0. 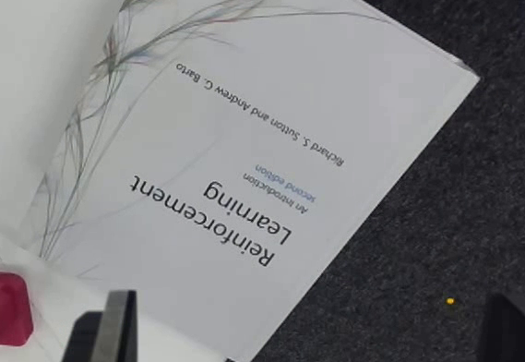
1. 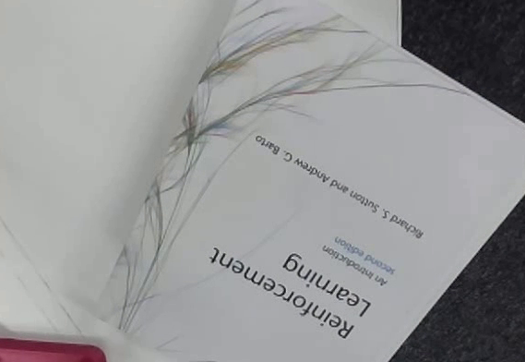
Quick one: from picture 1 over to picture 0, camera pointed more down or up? down
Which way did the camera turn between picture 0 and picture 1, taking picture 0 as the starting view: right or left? left
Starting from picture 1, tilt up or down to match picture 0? down
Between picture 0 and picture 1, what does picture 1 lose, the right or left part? right
